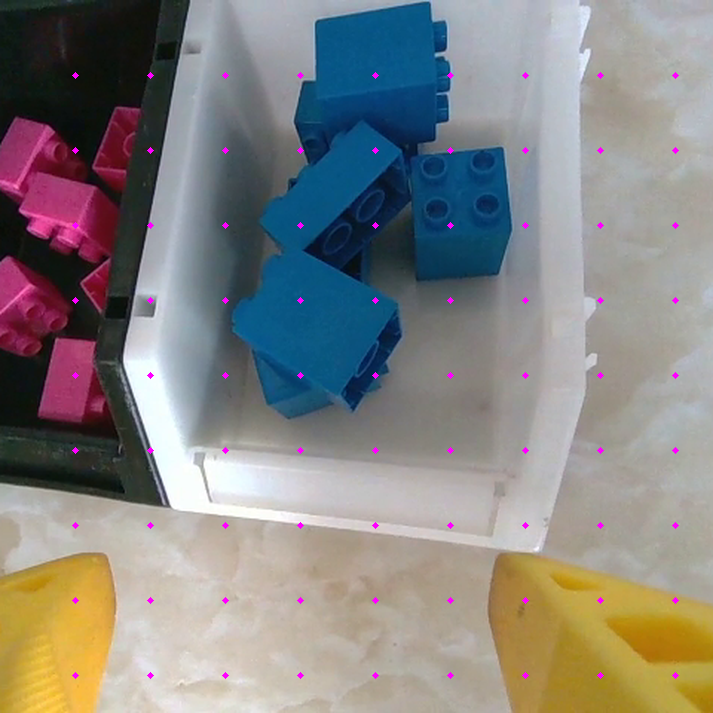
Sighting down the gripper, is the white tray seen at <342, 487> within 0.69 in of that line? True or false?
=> False.
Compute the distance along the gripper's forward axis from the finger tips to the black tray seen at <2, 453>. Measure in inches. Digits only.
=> 4.3
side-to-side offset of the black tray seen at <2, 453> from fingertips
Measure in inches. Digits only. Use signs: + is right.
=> -4.3
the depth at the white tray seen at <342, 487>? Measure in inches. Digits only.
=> 7.0
